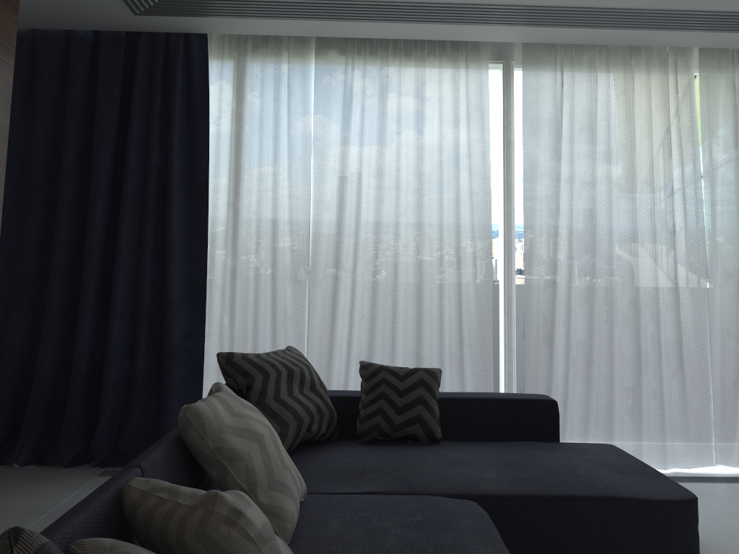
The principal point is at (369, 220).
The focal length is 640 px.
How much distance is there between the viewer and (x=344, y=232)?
12.6ft

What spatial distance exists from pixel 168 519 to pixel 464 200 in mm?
2987

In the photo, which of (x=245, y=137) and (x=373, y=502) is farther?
(x=245, y=137)

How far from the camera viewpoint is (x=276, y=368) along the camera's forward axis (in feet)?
9.21

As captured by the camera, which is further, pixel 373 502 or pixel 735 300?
pixel 735 300

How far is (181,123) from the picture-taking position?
12.7 ft

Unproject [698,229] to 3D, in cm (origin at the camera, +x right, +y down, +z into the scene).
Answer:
(200, 6, 388)

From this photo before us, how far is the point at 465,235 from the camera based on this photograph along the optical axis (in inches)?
154

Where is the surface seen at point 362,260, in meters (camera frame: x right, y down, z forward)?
(-0.04, 0.25, 3.89)

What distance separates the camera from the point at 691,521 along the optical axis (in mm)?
2302

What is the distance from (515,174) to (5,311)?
3190 millimetres

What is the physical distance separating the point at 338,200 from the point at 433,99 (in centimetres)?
89

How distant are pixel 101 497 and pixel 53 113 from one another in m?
3.16

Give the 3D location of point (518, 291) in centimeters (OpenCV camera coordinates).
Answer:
(94, 45, 403)

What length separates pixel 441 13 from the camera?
352cm

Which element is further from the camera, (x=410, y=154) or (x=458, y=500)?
(x=410, y=154)

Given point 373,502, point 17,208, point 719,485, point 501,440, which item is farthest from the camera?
point 17,208

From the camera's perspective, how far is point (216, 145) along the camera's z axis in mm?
3891

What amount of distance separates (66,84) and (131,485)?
3.22 m

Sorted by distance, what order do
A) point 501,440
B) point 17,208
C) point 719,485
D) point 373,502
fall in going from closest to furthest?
point 373,502
point 501,440
point 719,485
point 17,208

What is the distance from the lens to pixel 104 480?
336 centimetres

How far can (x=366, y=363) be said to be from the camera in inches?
125

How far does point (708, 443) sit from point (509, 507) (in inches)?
82.9
